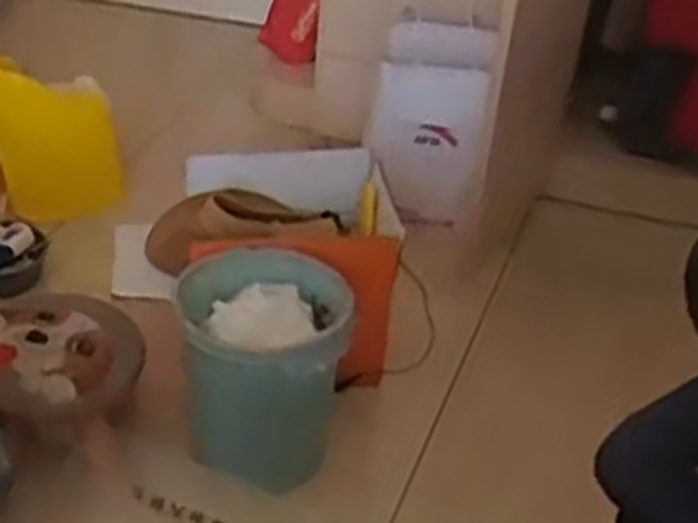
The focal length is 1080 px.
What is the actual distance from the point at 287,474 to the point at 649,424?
641mm

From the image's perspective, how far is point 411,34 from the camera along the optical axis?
7.307ft

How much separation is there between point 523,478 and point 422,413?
23.6 centimetres

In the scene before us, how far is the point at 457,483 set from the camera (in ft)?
5.863

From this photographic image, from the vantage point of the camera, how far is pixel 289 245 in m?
1.556

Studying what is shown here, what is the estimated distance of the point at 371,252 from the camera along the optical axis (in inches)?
63.96

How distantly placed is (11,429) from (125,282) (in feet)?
1.127

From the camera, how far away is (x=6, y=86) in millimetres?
1955

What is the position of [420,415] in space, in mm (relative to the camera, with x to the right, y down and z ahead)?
(107, 244, 1750)

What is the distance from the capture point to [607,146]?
2.426 metres

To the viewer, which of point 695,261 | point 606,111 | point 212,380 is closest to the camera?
point 695,261

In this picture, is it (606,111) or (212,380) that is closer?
(212,380)

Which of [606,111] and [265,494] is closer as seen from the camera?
[265,494]

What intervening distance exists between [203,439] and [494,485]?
56.8 cm

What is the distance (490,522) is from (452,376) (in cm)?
24.0

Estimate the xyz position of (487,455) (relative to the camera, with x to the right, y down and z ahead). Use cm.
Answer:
(21.8, 32.0, 184.0)

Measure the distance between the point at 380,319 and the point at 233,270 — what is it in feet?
0.918

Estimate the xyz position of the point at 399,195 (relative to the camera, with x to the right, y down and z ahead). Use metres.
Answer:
(0.089, -0.127, 2.144)

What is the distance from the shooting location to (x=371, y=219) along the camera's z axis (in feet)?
5.847

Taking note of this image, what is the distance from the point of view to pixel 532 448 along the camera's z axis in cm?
190.1

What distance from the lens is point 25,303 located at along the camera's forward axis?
1.555 m

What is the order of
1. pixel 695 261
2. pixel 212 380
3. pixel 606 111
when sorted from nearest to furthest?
pixel 695 261 → pixel 212 380 → pixel 606 111

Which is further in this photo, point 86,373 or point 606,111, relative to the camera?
point 606,111
